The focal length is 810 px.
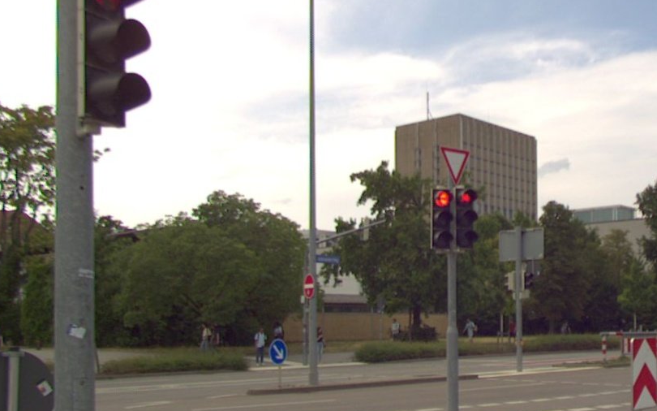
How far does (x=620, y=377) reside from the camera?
70.6ft

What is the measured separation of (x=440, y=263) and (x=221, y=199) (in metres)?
13.7

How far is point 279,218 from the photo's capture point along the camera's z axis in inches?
1734

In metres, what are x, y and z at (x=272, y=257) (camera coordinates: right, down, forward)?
(-2.56, 2.41, 39.37)

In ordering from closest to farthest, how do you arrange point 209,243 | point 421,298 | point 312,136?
point 312,136 → point 209,243 → point 421,298

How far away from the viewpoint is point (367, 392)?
18.9m

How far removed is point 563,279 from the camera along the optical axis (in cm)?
6374

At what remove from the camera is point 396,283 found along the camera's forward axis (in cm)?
4968

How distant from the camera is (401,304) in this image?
49838mm

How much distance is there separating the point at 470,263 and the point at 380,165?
882 centimetres

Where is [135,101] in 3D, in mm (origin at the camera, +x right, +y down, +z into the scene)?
(-982, -515, 4514)

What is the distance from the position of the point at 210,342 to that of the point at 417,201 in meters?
21.3

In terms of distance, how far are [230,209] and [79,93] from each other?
37.6 meters

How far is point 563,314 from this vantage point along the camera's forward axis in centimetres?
6599

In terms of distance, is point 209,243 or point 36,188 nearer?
point 209,243

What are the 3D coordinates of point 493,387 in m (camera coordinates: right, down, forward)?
(3.97, 4.26, 18.91)

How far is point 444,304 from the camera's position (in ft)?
161

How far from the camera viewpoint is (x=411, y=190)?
51720 mm

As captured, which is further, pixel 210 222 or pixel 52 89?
pixel 210 222

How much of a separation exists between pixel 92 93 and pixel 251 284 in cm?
3457

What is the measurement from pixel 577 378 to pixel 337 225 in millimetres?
30686

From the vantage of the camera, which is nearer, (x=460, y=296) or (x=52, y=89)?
(x=52, y=89)

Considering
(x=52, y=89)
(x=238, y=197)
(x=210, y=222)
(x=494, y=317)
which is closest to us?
(x=52, y=89)
